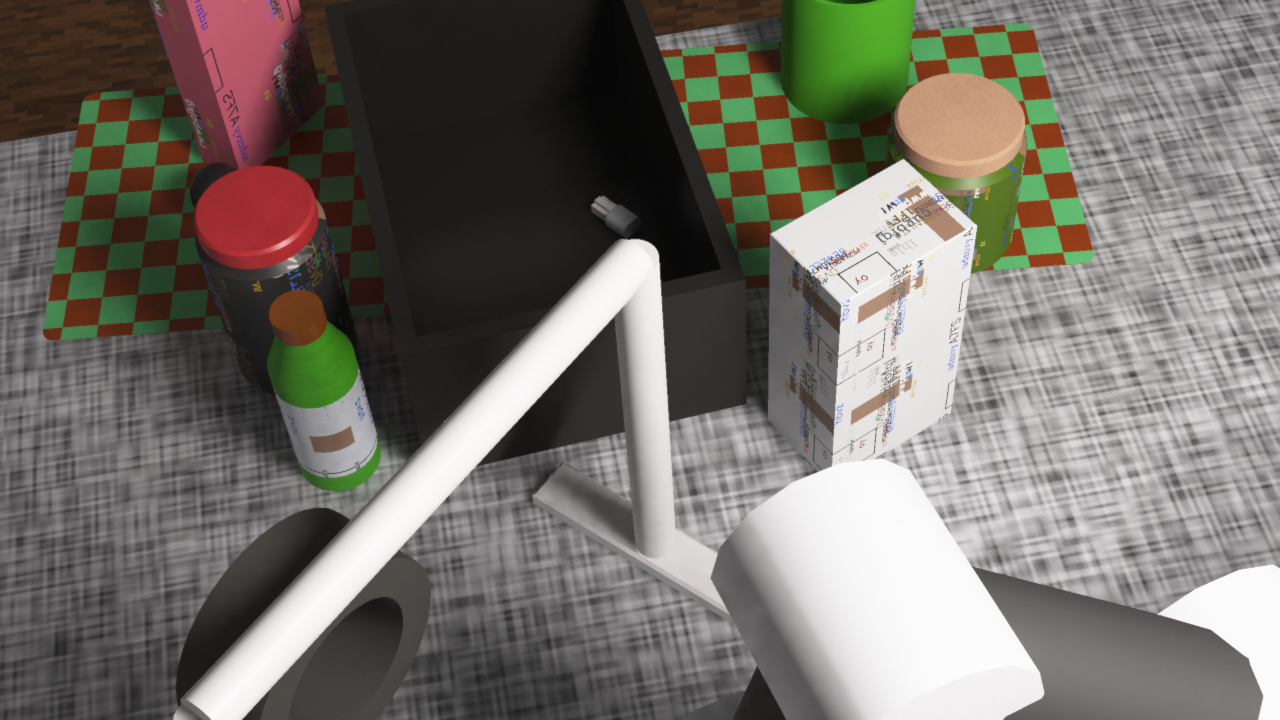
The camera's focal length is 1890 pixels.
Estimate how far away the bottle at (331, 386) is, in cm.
107.7
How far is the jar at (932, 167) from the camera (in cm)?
115.9
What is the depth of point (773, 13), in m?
2.544
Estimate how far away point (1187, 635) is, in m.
0.786
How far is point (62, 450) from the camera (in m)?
1.175
